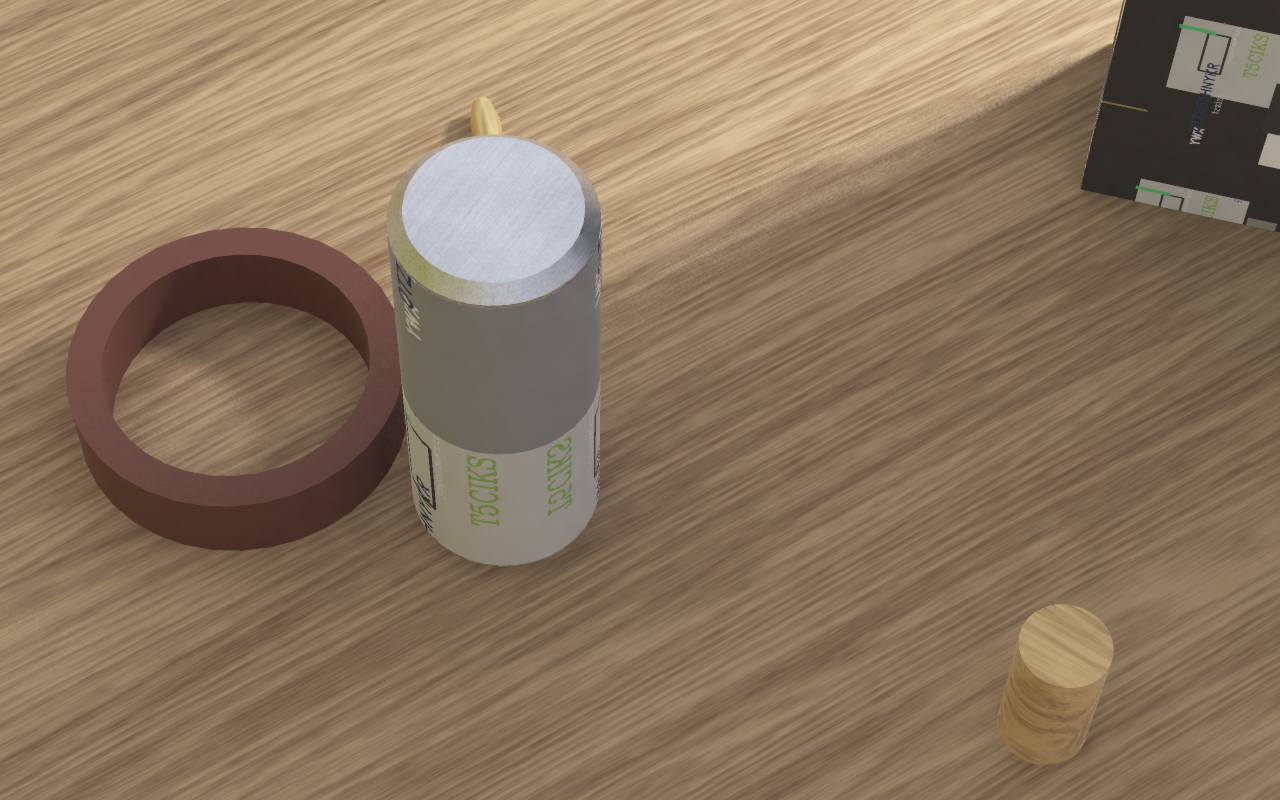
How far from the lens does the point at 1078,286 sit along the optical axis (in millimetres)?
837

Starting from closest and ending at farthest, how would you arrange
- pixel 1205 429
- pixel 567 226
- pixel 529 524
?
pixel 567 226 → pixel 529 524 → pixel 1205 429

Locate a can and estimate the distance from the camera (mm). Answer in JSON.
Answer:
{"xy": [499, 345], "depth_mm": 684}

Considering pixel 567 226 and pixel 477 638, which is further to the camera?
pixel 477 638

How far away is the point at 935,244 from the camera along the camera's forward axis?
845mm

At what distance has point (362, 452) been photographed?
0.772 meters

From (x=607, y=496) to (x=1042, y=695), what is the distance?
0.145 metres

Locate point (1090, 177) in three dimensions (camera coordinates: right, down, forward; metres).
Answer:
(0.138, -0.068, 0.850)

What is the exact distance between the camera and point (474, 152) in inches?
27.19

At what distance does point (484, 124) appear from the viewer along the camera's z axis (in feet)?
2.807

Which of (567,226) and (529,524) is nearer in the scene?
(567,226)

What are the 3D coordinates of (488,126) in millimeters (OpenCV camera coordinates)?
(-47, -84, 855)

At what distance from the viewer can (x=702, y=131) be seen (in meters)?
0.867

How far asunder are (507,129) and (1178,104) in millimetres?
206

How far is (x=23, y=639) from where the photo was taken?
2.508 feet

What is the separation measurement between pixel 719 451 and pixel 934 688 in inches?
3.77

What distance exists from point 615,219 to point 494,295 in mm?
183

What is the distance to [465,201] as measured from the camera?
68.2 centimetres
